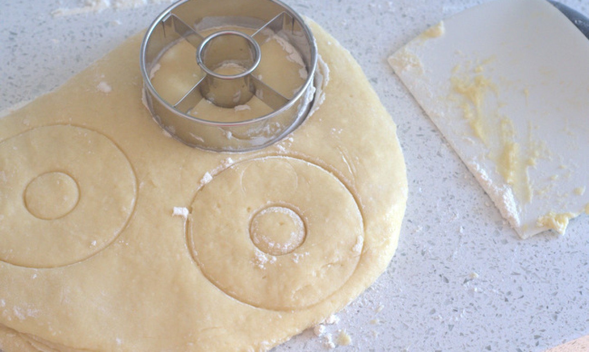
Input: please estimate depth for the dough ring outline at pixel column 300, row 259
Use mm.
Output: 362
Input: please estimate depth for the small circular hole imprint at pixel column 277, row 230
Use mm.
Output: 365
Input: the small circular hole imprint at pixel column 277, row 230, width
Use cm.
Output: 2.5
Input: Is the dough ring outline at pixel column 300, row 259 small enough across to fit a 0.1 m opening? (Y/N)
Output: Y.
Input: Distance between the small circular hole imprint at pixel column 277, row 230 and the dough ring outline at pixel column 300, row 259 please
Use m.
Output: 0.016
